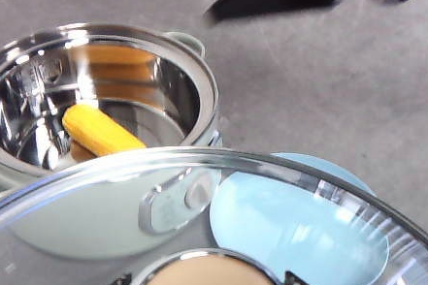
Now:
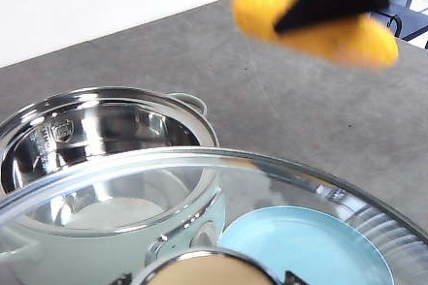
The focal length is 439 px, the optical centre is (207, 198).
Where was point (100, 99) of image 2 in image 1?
[90, 36]
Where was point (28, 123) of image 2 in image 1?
[14, 61]
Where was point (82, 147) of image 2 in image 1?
[72, 90]
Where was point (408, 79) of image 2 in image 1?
[415, 26]
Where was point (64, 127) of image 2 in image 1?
[52, 66]
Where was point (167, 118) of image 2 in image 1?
[163, 60]
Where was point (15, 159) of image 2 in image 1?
[0, 100]
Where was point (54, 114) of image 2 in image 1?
[41, 52]
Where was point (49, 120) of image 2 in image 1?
[36, 58]
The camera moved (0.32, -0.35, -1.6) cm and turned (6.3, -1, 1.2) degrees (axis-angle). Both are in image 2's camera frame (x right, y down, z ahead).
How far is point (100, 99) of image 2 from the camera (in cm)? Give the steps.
Match in image 1: (90, 36)
Lens distortion: small
Corrected for the turn = (90, 36) rotated by (-6.3, 1, -1.2) degrees = (99, 92)
Disparity in y = 92 - 99 = -7 px, too small to triangulate
Depth ≈ 53.3 cm
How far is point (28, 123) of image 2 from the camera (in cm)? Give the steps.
Match in image 1: (14, 61)
Lens distortion: small
Corrected for the turn = (14, 61) rotated by (-6.3, 1, -1.2) degrees = (26, 117)
Disparity in y = 117 - 123 = -6 px, too small to triangulate
Depth ≈ 49.4 cm
